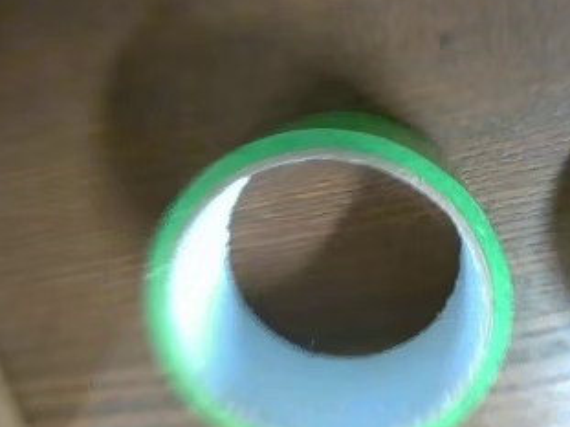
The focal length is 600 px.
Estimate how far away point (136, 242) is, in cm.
20.2
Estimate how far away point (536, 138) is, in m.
0.176
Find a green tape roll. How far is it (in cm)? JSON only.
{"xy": [316, 409], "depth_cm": 17.7}
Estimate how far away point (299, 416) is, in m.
0.173
